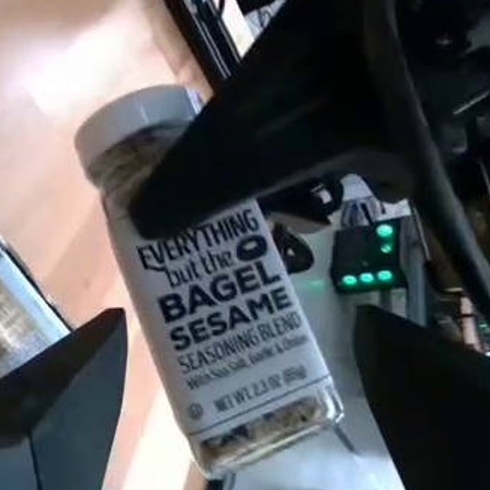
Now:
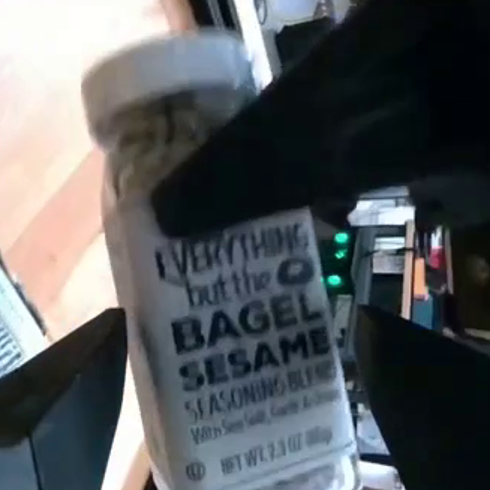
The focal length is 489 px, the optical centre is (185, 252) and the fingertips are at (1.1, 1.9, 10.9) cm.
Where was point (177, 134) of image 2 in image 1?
[144, 163]
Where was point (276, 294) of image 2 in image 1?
[238, 267]
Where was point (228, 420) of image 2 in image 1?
[215, 368]
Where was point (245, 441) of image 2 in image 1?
[231, 383]
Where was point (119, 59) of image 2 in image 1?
[98, 116]
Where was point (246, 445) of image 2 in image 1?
[233, 387]
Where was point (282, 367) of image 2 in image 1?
[253, 323]
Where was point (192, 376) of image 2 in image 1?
[181, 338]
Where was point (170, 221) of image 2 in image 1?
[144, 224]
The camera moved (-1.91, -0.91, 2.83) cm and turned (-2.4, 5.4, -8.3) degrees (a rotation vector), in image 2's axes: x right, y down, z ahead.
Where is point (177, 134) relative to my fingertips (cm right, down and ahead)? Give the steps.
Match in image 1: (144, 163)
Lens distortion: small
Without the rotation = (144, 163) rotated by (2.4, -5.4, 8.3) degrees = (112, 132)
Parallax in x = 112 − 177 = -65 px
Pixels from centre = 112 − 185 = -73 px
Depth = (focal length × move right − pixels from centre × move ahead) ÷ parallax = (489 × (-1.91) − (-73) × 2.83) ÷ (-65) = (-933.99 − (-206.59)) ÷ (-65) = -727.4 ÷ (-65) = 11.2 cm
Right of the camera = (x − centre x) × depth ÷ focal length = (177 − 185) × 11.2 ÷ 489 = -0.2 cm
Down from the camera = (y − centre y) × depth ÷ focal length = (134 − 252) × 11.2 ÷ 489 = -2.7 cm
Offset = (right, down, depth) − fingertips = (-0.2, -2.7, 11.2) − (1.1, 1.9, 10.9) = (-1.3, -4.6, 0.3) cm
If I closed now, would that point be between the fingertips? no
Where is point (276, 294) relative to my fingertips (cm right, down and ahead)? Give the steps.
Match in image 1: (238, 267)
Lens distortion: small
Without the rotation = (238, 267) rotated by (2.4, -5.4, 8.3) degrees = (191, 251)
Parallax in x = 191 − 276 = -85 px
Pixels from centre = 191 − 185 = 6 px
Depth = (focal length × move right − pixels from centre × move ahead) ÷ parallax = (489 × (-1.91) − 6 × 2.83) ÷ (-85) = (-933.99 − 16.98) ÷ (-85) = -950.97 ÷ (-85) = 11.2 cm
Right of the camera = (x − centre x) × depth ÷ focal length = (276 − 185) × 11.2 ÷ 489 = 2.1 cm
Down from the camera = (y − centre y) × depth ÷ focal length = (294 − 252) × 11.2 ÷ 489 = 1.0 cm
Offset = (right, down, depth) − fingertips = (2.1, 1.0, 11.2) − (1.1, 1.9, 10.9) = (1.0, -0.9, 0.3) cm
If I closed now, would that point be between the fingertips? maybe
